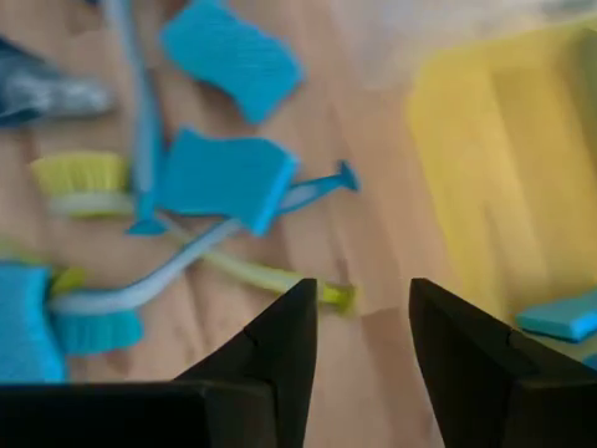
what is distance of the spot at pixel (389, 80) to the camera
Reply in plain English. The distance between the lens and the spot at pixel (389, 80) is 36 centimetres.
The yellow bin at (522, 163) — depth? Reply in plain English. The yellow bin at (522, 163) has a depth from the camera of 36 centimetres.
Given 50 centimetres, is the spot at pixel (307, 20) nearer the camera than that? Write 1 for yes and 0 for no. 1
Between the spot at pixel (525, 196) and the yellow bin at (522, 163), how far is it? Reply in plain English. The spot at pixel (525, 196) lies at a distance from the yellow bin at (522, 163) of about 3 centimetres.
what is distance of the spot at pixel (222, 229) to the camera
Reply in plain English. The distance from the camera to the spot at pixel (222, 229) comes out to 34 centimetres.
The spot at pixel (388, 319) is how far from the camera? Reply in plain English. In camera coordinates, the spot at pixel (388, 319) has a depth of 34 centimetres.
